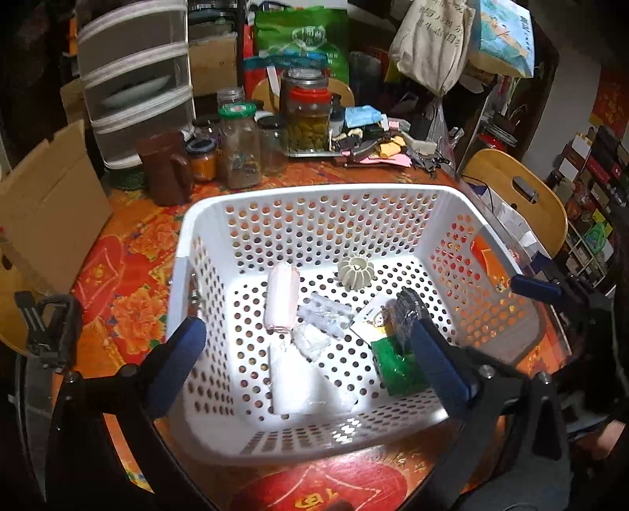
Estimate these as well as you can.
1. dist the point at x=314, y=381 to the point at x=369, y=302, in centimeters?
11.3 centimeters.
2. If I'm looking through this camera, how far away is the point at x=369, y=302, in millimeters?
274 millimeters.
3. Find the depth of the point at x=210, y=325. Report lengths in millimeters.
192 millimeters.
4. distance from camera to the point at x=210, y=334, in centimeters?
18.7 centimeters.
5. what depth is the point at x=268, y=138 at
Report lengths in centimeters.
38.7 centimeters.
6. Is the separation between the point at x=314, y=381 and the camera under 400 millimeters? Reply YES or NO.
YES.
